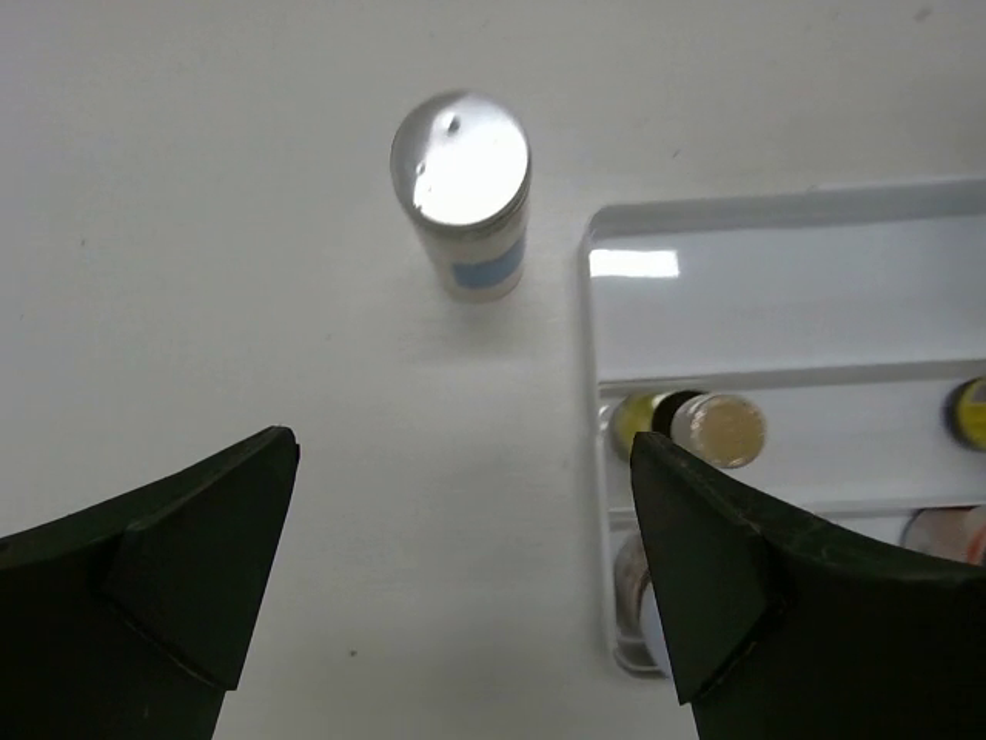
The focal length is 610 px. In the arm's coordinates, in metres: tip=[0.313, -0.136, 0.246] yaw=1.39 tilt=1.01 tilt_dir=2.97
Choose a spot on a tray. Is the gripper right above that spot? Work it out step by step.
Tray: at (771, 295)
Going straight down, the gripper lands at: (480, 448)
Offset right in the image ≈ 0.182 m
Offset up in the image ≈ 0.095 m
Image right, in the arm's axes = (cos(yaw), sin(yaw)) = (cos(1.39), sin(1.39)) = (0.180, 0.984)
Image up, in the arm's axes = (-sin(yaw), cos(yaw)) = (-0.984, 0.180)
Move = offset right × image right + offset up × image up = 0.182 × (0.180, 0.984) + 0.095 × (-0.984, 0.180) = (-0.061, 0.196) m
Target = tip + move = (0.313, -0.136) + (-0.061, 0.196) = (0.252, 0.060) m
Distance to move = √((-0.061)² + 0.196²) = 0.205 m
Lined up (within 0.02 m)? 0.205 ≥ 0.02, so no
